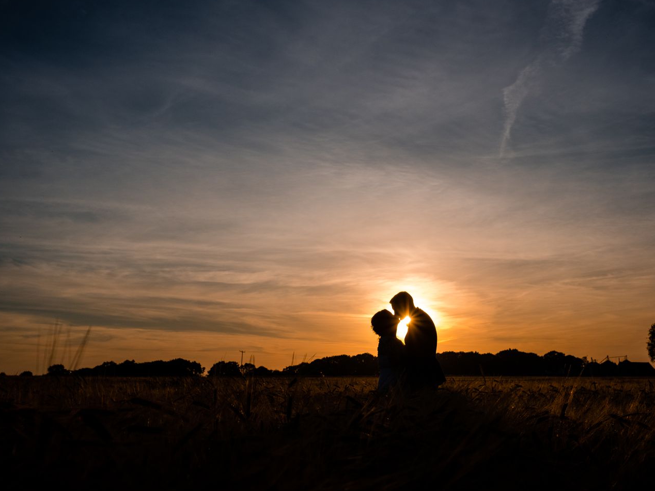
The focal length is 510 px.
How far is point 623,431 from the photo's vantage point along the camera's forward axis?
251 inches

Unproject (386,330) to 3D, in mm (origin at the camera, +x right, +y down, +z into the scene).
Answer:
(1132, 1648, 9833)

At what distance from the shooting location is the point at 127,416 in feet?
14.1

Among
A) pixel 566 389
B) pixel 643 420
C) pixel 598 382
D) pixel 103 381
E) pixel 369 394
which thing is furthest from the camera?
pixel 598 382

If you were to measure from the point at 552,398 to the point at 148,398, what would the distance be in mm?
7303

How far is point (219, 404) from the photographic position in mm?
5457

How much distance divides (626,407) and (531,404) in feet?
9.77

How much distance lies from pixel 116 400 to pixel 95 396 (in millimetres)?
284

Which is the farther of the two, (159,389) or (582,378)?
(582,378)

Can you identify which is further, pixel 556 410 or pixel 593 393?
pixel 593 393

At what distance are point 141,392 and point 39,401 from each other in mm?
2086

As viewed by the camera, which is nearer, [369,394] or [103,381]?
[369,394]

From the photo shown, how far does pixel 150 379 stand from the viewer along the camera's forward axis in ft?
54.0

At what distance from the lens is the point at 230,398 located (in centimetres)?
590

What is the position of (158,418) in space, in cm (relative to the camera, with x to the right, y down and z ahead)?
(-157, 162, 471)

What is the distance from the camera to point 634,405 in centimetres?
867

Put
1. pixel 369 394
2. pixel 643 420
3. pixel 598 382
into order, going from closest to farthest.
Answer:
pixel 369 394, pixel 643 420, pixel 598 382

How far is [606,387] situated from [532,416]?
1064cm

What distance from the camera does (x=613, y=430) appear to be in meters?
6.40

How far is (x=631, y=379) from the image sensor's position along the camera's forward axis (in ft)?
110

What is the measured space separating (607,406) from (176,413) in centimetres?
682

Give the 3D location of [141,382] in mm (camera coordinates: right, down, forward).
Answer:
(-4617, 3415, 12523)

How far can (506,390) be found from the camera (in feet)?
30.1
